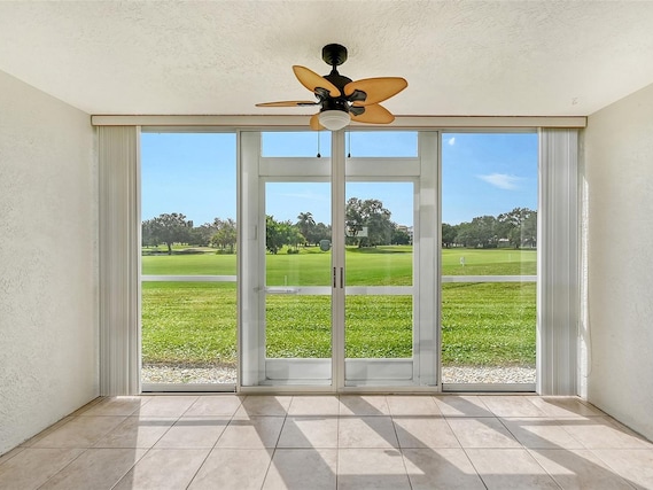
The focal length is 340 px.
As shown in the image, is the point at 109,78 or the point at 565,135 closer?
the point at 109,78

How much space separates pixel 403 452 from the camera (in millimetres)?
2306

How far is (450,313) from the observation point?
10.9 feet

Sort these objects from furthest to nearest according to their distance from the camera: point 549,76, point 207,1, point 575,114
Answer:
point 575,114 → point 549,76 → point 207,1

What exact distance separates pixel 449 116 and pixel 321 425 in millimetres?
2846

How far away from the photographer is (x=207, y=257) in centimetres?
345

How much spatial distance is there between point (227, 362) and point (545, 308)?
10.7 feet

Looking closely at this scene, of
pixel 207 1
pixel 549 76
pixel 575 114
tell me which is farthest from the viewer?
pixel 575 114

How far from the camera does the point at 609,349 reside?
280 cm

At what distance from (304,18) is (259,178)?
168 centimetres

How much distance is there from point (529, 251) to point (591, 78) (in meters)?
1.52

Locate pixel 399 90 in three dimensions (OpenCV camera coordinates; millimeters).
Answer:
(375, -788, 1745)

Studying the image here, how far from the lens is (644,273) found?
2.49 meters

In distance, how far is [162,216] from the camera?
136 inches

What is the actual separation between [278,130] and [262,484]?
9.04 ft

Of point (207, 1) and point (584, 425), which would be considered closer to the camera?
point (207, 1)

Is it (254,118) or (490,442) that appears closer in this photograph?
(490,442)

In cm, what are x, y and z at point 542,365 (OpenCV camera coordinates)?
(200, 112, 315)

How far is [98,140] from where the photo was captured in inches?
127

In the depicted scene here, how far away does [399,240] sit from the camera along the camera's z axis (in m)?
3.25

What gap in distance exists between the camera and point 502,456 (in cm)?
226

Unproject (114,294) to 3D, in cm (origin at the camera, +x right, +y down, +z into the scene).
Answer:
(-195, 46, 323)

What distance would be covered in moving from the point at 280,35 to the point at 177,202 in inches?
84.6
